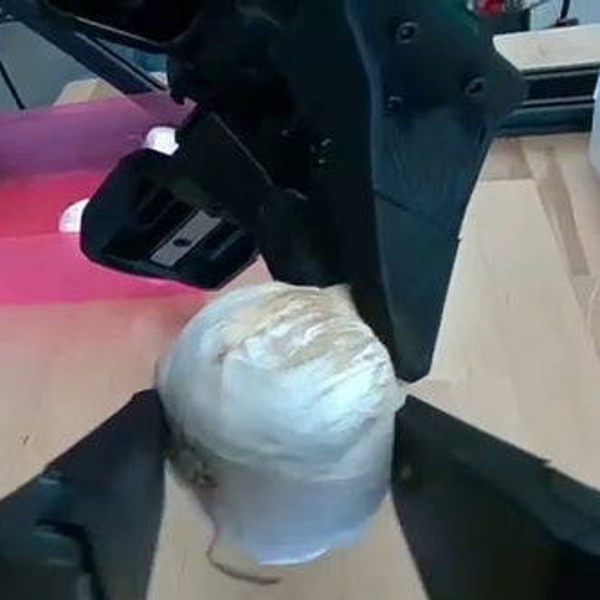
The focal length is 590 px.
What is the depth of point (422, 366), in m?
0.119
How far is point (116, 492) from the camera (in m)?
0.071
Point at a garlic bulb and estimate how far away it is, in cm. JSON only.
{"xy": [276, 384], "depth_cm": 9.9}
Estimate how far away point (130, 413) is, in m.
0.095
